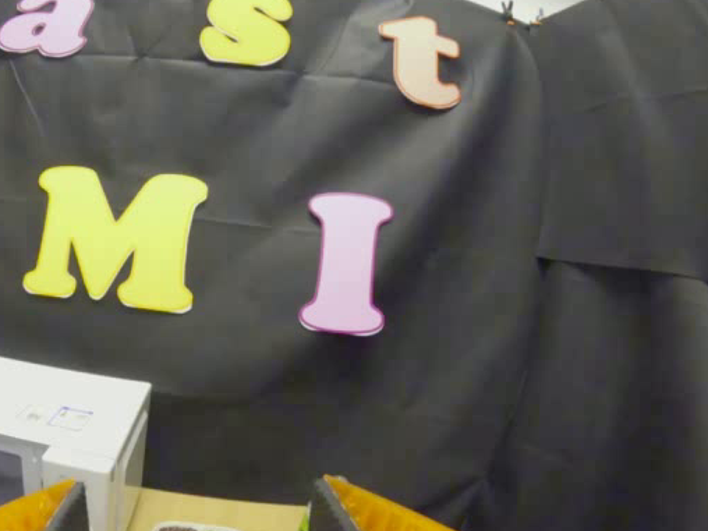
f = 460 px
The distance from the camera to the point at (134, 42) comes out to 783 mm.
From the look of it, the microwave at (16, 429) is 372 mm from the camera.
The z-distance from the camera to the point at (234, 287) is 838 mm.
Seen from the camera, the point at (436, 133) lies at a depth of 924 mm.
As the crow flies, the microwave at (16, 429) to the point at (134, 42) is 895 mm.
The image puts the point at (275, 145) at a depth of 871 mm.
